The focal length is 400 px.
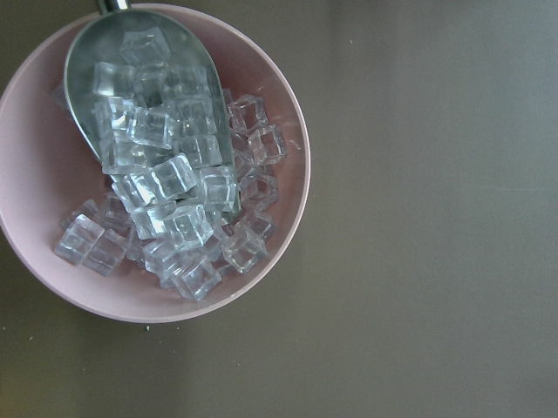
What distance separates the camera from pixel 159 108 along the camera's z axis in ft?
0.86

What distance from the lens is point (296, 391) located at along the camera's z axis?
35.2cm

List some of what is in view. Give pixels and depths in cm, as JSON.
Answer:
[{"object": "metal scoop", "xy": [91, 52], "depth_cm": 25.1}]

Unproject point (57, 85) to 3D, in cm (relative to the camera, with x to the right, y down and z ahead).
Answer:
(-15.1, -8.3, 27.4)

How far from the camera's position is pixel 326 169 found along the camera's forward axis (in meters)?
0.35

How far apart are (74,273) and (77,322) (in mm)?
97

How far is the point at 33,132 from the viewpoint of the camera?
27.3cm

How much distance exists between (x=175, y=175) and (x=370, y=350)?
229mm

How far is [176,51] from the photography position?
0.26 m

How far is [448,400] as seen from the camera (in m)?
0.36

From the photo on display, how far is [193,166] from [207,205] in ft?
0.09

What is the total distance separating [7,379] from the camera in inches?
13.46

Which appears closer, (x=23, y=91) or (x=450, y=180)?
(x=23, y=91)

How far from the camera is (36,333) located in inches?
13.50

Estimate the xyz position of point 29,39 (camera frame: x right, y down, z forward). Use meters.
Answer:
(-0.215, -0.145, 0.344)

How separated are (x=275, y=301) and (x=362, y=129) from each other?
0.17 meters
